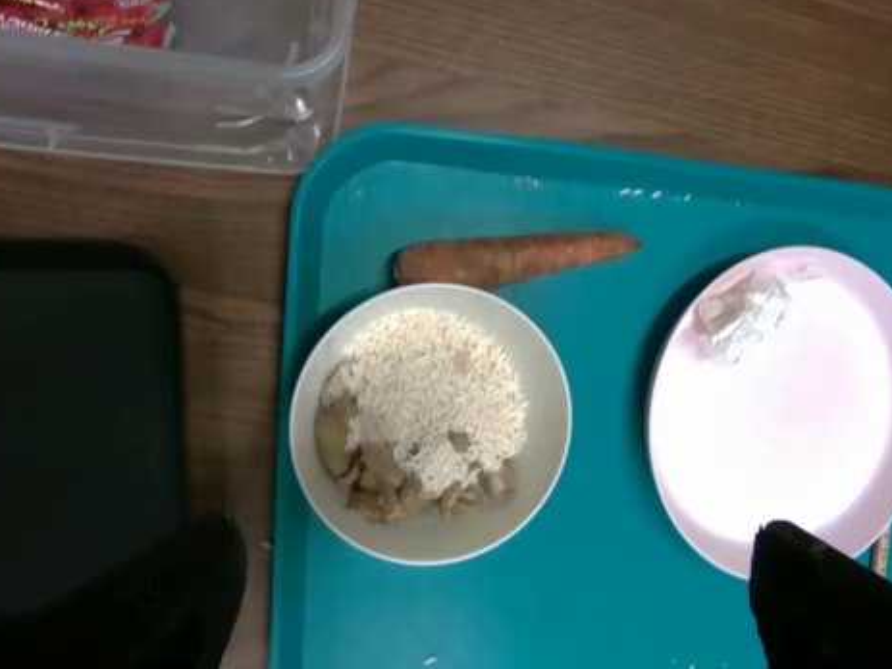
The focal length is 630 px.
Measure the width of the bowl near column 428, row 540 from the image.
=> ~12.0cm.
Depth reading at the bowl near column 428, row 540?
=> ~27.4cm.
